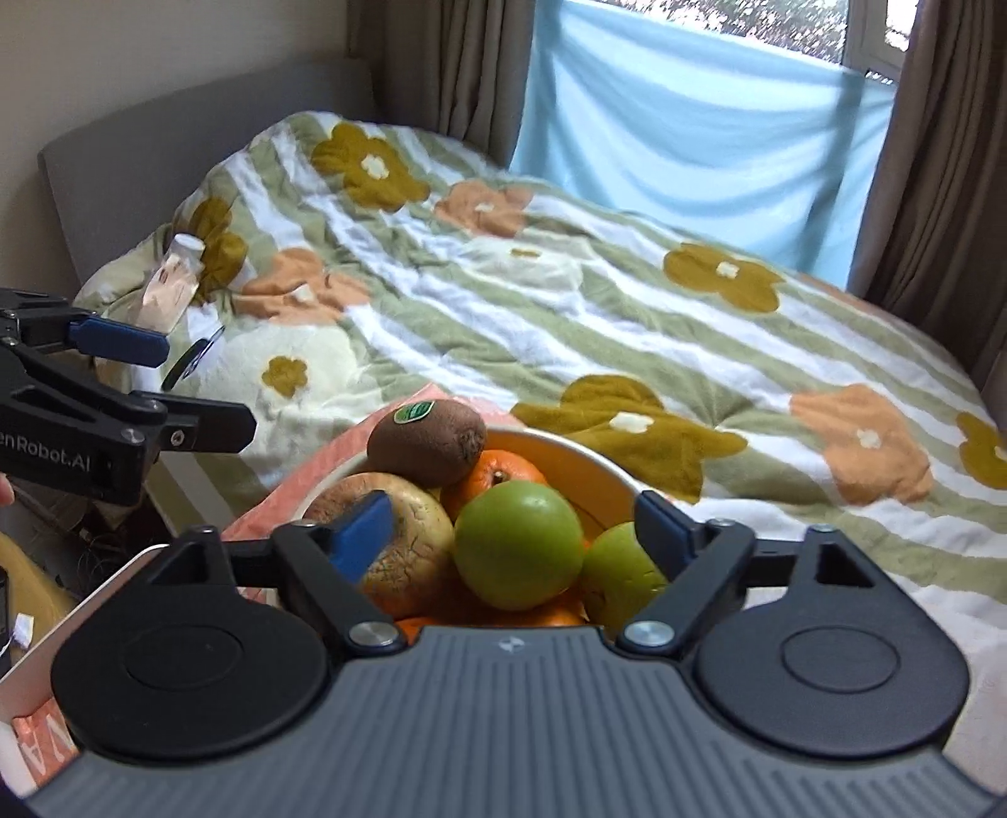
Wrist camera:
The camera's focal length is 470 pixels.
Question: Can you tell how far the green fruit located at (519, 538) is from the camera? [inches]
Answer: 6.6in

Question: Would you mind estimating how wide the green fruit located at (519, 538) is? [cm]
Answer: 5.2cm

